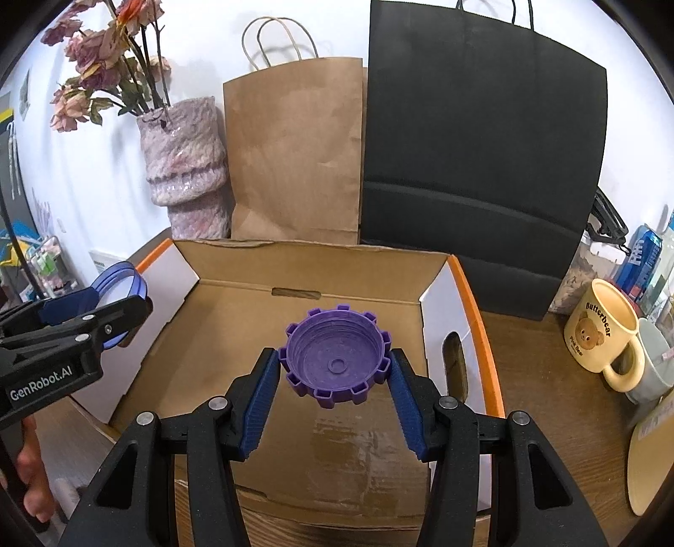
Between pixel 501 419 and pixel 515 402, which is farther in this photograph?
pixel 515 402

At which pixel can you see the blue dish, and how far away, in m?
(120,278), 0.147 m

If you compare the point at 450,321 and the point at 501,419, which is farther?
the point at 450,321

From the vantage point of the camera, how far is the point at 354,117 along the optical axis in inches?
9.31

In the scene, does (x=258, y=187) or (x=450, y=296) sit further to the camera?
(x=258, y=187)

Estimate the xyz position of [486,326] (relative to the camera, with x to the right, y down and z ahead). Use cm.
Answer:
(17.1, 4.5, 25.0)

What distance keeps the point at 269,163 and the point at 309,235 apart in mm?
106

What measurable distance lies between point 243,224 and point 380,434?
0.324m

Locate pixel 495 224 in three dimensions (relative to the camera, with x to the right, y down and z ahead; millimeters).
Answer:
(158, -61, 212)

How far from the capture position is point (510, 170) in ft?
0.581

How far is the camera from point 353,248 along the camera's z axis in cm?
24.4

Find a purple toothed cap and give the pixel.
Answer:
[337, 362]

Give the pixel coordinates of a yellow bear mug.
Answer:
(603,337)

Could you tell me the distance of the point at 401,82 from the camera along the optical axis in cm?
16.6

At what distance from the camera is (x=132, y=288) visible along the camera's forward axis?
131 millimetres

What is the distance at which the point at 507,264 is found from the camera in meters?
0.229

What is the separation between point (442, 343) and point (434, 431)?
5.87 inches

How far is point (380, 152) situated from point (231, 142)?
22.3 cm

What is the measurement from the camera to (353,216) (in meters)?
0.294

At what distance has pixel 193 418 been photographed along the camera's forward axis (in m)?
0.062
